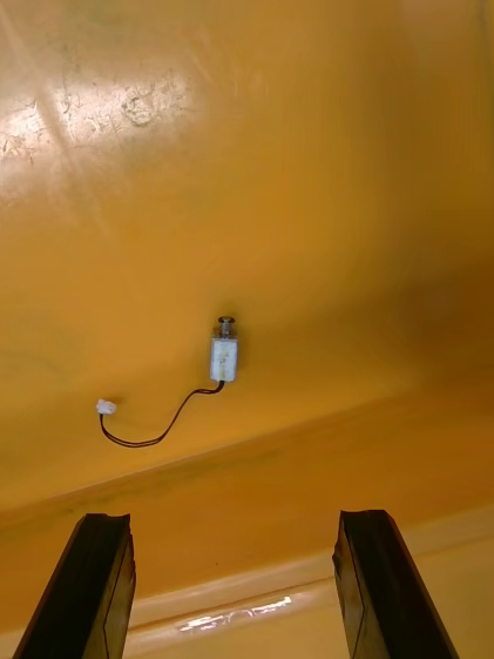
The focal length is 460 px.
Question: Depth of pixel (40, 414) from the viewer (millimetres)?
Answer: Depth: 216 millimetres.

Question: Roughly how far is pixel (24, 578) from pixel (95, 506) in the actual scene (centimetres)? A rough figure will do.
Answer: ~4 centimetres

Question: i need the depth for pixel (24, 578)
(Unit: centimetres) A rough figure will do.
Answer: About 21 centimetres.

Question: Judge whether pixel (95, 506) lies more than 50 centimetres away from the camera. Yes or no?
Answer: no

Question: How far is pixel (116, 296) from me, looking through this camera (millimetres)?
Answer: Pixel (116, 296) sits about 191 millimetres away.

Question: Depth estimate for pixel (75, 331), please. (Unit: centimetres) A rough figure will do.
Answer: Somewhere near 20 centimetres.

